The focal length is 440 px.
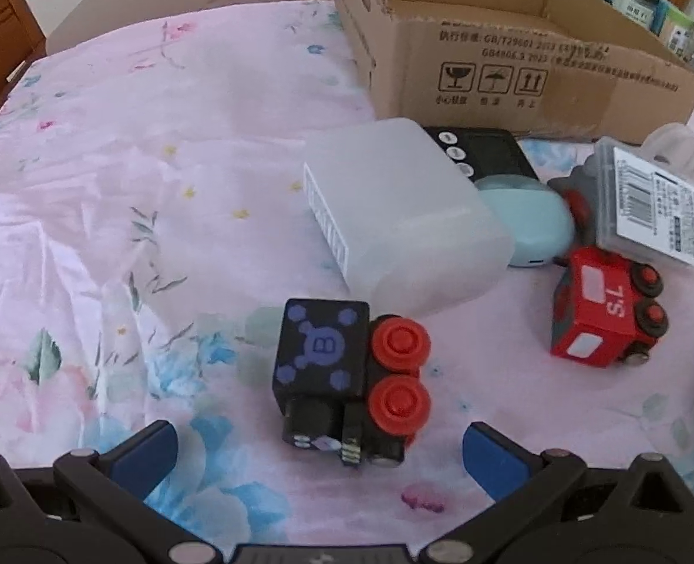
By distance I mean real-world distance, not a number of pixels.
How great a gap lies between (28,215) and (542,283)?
0.913ft

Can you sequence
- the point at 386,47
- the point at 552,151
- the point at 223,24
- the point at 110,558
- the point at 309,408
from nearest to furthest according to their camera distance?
the point at 110,558 → the point at 309,408 → the point at 386,47 → the point at 552,151 → the point at 223,24

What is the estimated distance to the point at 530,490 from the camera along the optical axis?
0.247 ft

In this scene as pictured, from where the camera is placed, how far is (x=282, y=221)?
8.05 inches

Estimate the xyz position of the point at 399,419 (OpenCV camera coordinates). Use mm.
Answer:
(16, 41, 126)

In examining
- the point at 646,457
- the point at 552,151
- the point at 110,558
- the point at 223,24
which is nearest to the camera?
the point at 110,558

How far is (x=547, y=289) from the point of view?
0.190m

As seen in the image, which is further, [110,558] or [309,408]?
[309,408]

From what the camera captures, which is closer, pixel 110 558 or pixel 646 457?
pixel 110 558

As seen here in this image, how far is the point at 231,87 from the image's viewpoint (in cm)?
27.5

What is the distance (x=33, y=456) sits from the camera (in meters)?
0.131

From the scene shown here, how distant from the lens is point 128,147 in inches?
9.29

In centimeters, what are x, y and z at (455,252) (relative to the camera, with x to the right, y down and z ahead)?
(4.0, -1.1, 15.7)

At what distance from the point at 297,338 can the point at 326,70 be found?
0.769 feet

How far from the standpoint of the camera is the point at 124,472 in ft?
0.312

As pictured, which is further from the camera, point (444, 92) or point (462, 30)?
point (444, 92)

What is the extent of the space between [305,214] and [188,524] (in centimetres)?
14.5

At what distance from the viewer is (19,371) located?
5.97 inches

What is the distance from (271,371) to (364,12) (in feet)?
0.726

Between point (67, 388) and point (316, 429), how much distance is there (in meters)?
0.108

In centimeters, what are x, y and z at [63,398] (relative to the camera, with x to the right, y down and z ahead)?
(-11.6, 4.6, 14.7)

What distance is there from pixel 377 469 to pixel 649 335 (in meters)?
0.124

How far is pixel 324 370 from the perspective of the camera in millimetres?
134
